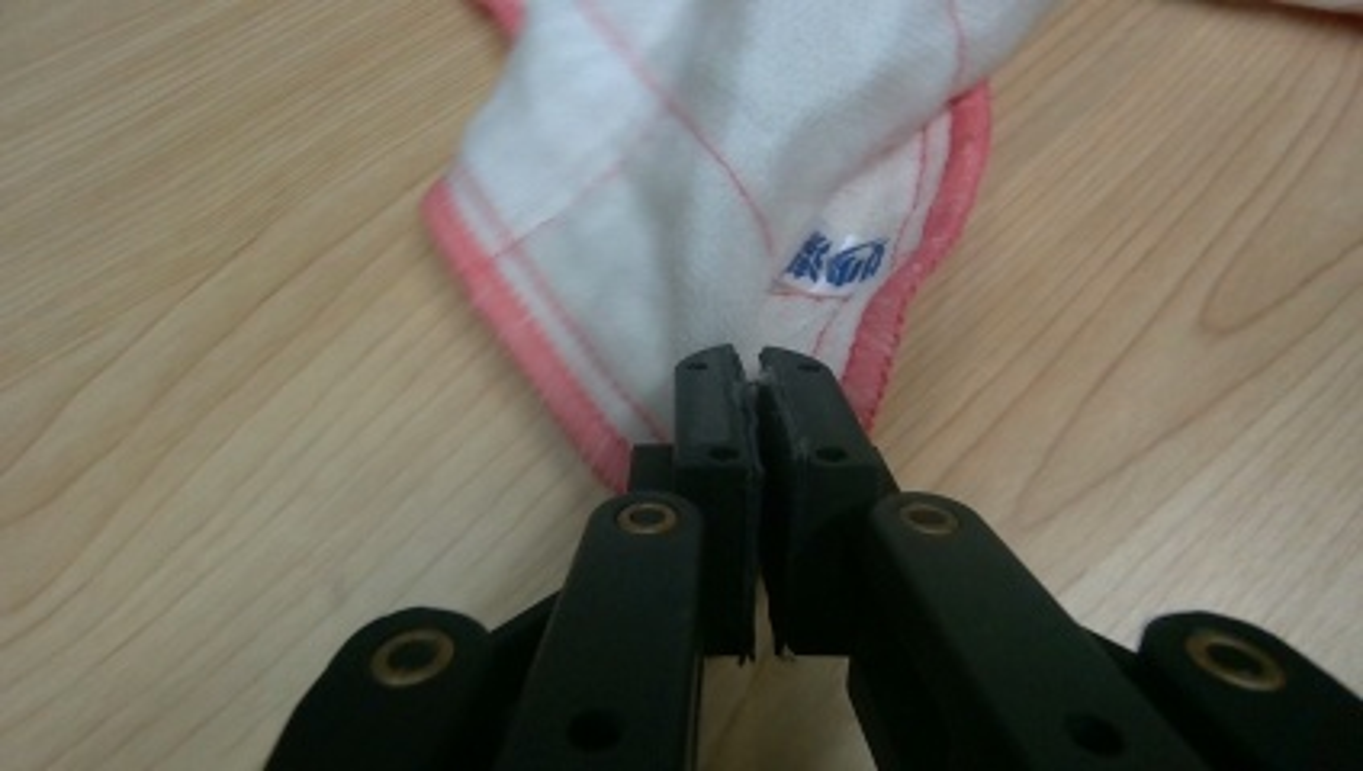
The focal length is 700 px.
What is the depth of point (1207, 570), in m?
0.102
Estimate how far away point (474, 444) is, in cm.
11.7
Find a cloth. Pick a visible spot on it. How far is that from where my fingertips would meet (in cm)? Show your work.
Where the fingertips would meet: pixel (741, 432), depth: about 11.4 cm
Cloth: pixel (702, 194), depth: about 11.8 cm
Forward = object depth - fingertip depth = 11.8 - 11.4 = 0.4 cm
Right of the fingertips: about -0.6 cm
Down from the fingertips: about -4.0 cm
Straight-line distance = sqrt(forward^2 + right^2 + down^2) = sqrt(0.4^2 + (-0.6)^2 + (-4.0)^2) = 4.1 cm
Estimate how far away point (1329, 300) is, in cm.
11.9
